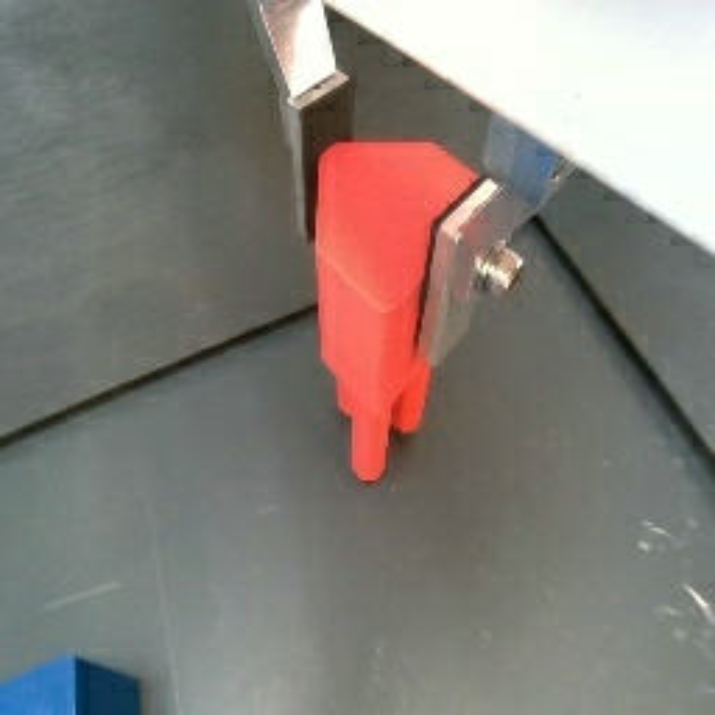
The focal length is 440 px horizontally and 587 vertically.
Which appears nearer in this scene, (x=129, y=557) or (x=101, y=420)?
(x=129, y=557)

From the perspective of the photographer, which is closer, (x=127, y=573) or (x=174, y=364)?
(x=127, y=573)

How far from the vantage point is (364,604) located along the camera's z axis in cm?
18.3

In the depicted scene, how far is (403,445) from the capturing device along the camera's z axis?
0.214m

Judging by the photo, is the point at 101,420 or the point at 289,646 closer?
the point at 289,646

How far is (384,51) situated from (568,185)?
0.130 meters

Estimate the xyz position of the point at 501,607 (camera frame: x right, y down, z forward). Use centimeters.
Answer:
(6.4, 7.8, 18.3)

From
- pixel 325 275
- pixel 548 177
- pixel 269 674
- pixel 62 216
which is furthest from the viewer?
pixel 62 216

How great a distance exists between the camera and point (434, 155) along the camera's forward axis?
0.149 m

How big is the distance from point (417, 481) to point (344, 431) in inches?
1.56

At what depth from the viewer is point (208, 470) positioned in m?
0.207

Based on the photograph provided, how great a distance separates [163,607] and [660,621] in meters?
0.208

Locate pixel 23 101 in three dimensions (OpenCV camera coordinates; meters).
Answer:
(-0.140, -0.083, 0.186)

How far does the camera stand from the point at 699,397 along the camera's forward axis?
21.0cm

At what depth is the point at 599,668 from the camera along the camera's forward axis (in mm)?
173

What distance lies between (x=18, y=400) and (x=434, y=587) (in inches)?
7.93

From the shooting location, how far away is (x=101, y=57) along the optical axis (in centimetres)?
19.2

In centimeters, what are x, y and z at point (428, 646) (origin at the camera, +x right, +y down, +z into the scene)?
(3.2, 8.7, 17.6)

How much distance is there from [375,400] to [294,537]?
77 millimetres

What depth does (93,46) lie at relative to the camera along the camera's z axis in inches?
7.51

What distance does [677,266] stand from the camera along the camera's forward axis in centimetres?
22.3

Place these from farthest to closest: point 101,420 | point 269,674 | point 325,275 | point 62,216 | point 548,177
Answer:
point 101,420, point 62,216, point 269,674, point 325,275, point 548,177

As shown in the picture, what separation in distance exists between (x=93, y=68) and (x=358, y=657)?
221 millimetres
